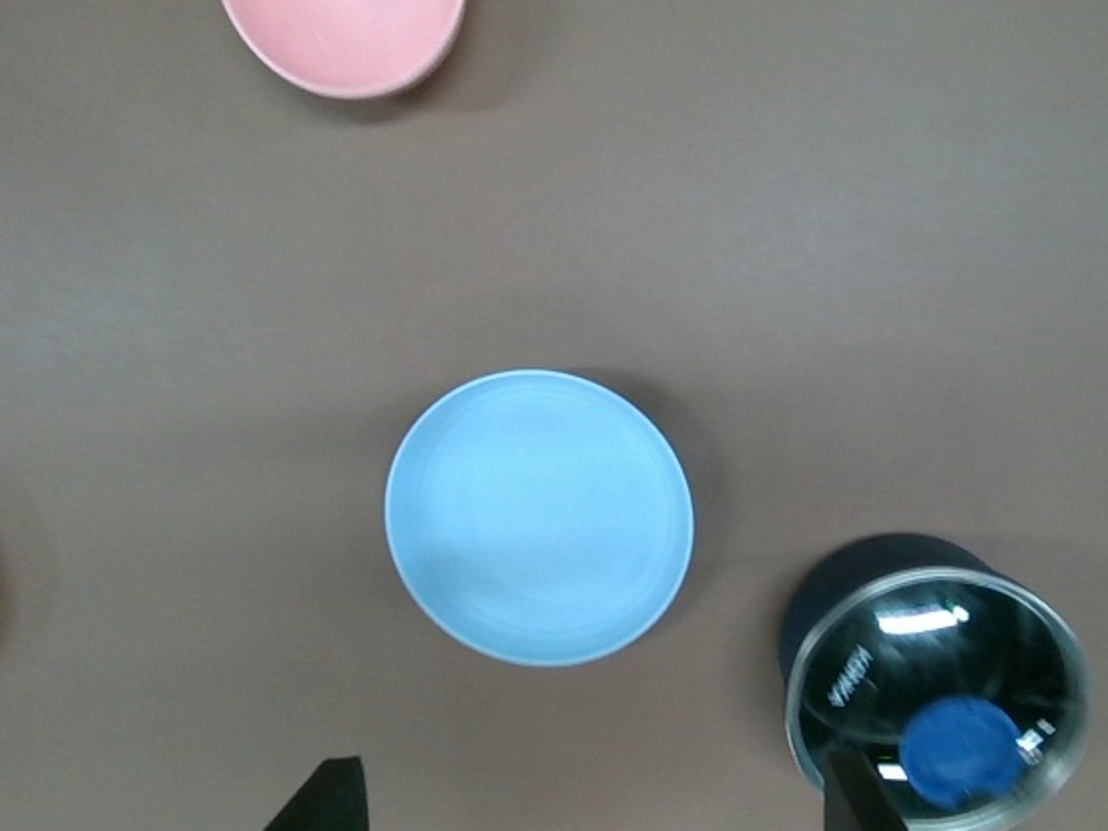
**Question:** If this photo were flipped horizontally, which side would the pink plate near column 342, row 49 be on, left or right? Format: JSON
**Answer:** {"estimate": "right"}

**Question:** To slip past the pink plate near column 342, row 49 without contact, should the gripper travel along the right or left part of the frame? Format: JSON
**Answer:** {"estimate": "right"}

